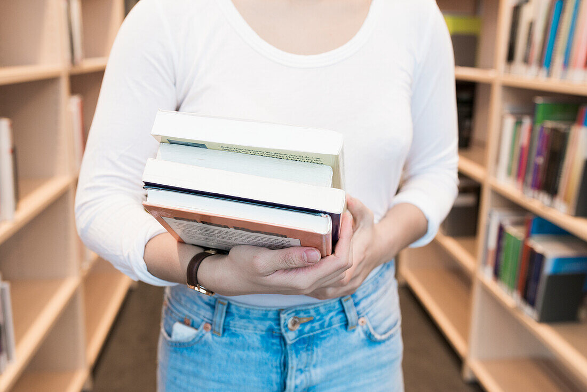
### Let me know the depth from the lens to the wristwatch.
0.976 m.

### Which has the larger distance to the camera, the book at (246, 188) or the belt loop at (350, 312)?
The belt loop.

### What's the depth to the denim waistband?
1.086 m.

